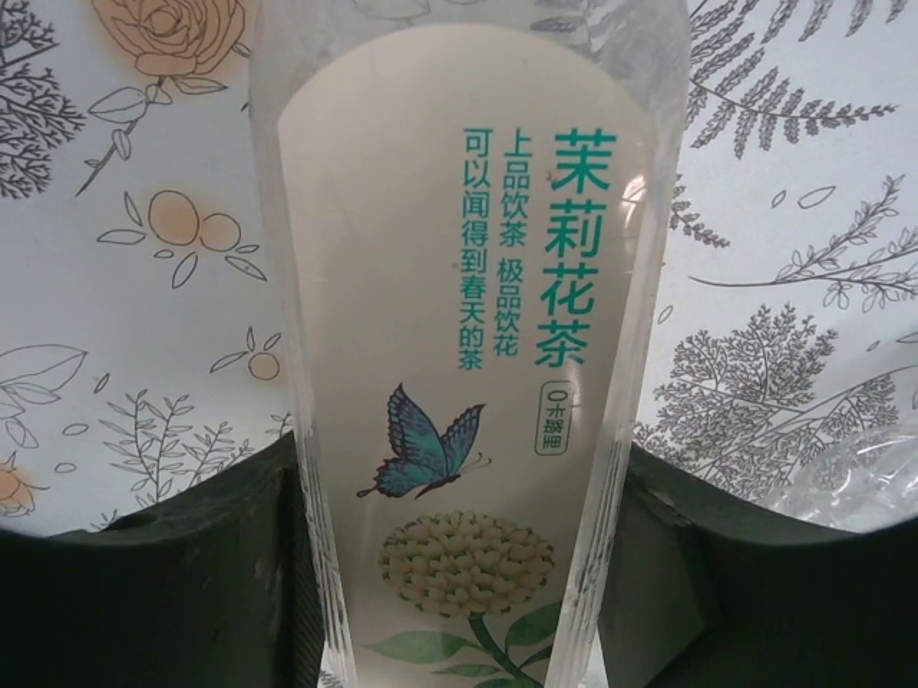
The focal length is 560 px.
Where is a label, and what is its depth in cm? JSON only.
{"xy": [466, 164], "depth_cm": 6.5}
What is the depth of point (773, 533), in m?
0.064
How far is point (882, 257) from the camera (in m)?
0.143
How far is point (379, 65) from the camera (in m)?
0.061
